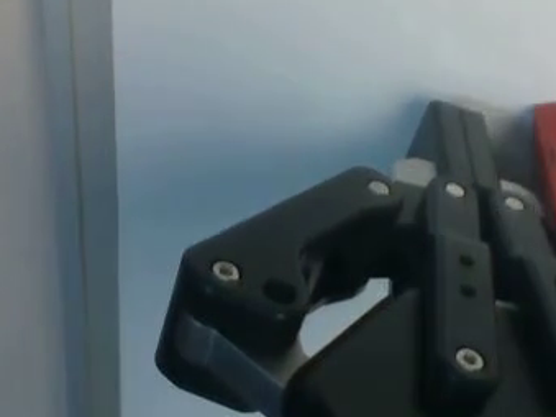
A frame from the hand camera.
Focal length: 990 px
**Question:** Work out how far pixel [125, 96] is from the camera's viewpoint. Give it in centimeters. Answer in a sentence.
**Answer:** Along the camera's viewing axis, pixel [125, 96] is 27.8 centimeters out.

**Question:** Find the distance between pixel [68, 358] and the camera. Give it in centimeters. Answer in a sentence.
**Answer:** The z-distance from the camera to pixel [68, 358] is 33.6 centimeters.

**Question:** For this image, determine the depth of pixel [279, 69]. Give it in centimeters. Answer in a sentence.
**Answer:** In camera coordinates, pixel [279, 69] has a depth of 26.8 centimeters.

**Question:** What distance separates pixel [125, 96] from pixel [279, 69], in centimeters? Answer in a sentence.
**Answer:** The Euclidean distance from pixel [125, 96] to pixel [279, 69] measures 4.3 centimeters.

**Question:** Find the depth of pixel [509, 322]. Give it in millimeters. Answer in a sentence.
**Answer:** In this image, the depth of pixel [509, 322] is roughly 167 millimeters.

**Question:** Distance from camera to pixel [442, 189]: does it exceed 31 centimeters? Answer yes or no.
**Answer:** no

